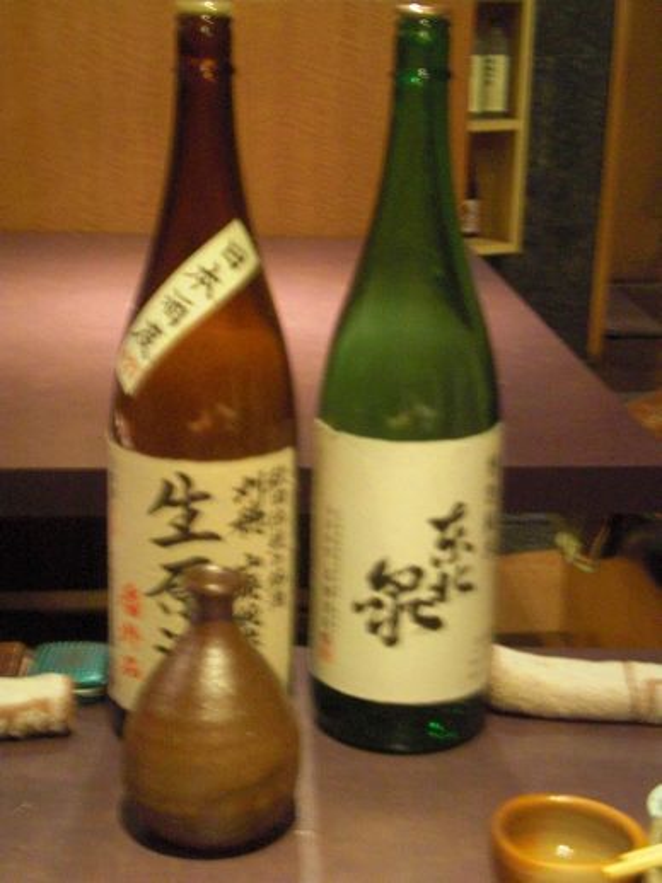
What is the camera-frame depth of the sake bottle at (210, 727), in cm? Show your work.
Edges: (212, 565), (210, 855)
Real size across the view ~ 14.3 cm
Size in pixels = sqrt((212 - 210)**2 + (855 - 565)**2) = 290 px
Focal length ~ 1610 px
Depth = focal length * real size / size in pixels = 1610 * 14.3 / 290 = 79.4 cm
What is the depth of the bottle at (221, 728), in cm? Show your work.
Edges: (212, 565), (210, 855)
Real size across the view ~ 14.3 cm
Size in pixels = sqrt((212 - 210)**2 + (855 - 565)**2) = 290 px
Depth = focal length * real size / size in pixels = 1610 * 14.3 / 290 = 79.4 cm
